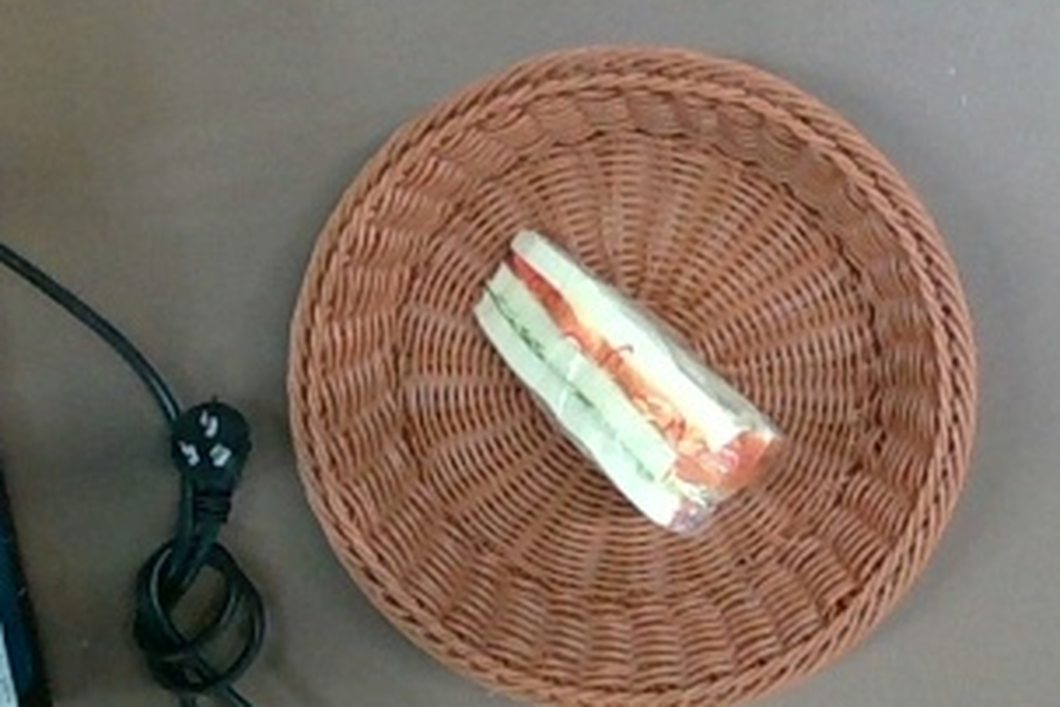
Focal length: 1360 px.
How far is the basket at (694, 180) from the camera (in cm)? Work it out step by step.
Physical size ≈ 28.9 cm
Opposite edges: (292, 383), (974, 383)
Apparent size = 974 - 292 = 682 px
Depth = focal length · physical size / apparent size = 1360 · 28.9 / 682 = 57.6 cm
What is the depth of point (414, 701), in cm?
65.8
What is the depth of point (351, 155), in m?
0.62
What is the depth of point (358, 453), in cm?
60.2
